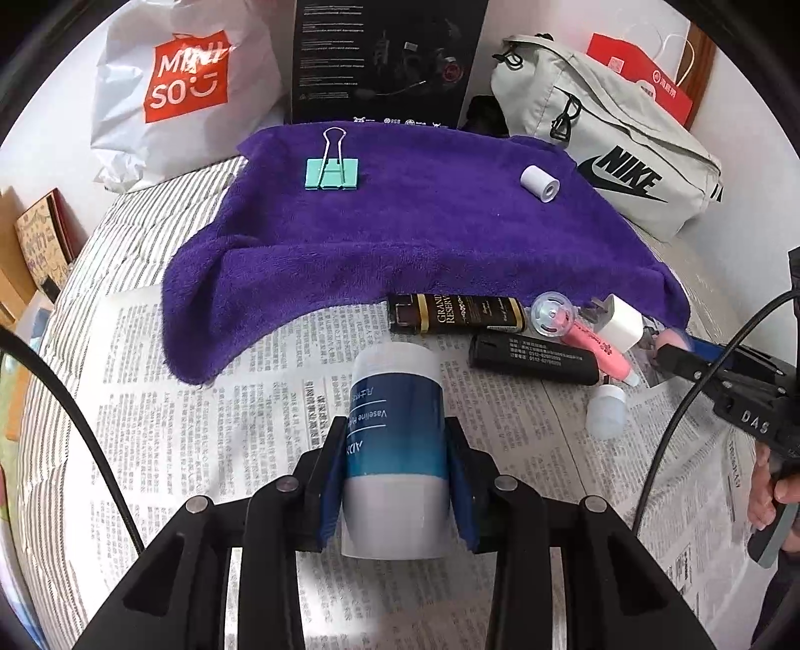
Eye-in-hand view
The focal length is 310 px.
Any idea how wide the blue-and-white cylindrical lotion tube at <395, 499> is, in cm? Round it. Tell me briefly. Best guess: 3 cm.
Where along the depth axis is the purple plush towel at <440, 215>, counting from the camera, in cm? Round it. Answer in a sentence. The purple plush towel at <440, 215> sits about 21 cm away.
Need depth of the blue-and-white cylindrical lotion tube at <395, 499> from the camera. Answer in cm. Round it. Answer in a sentence. Its depth is about 8 cm.
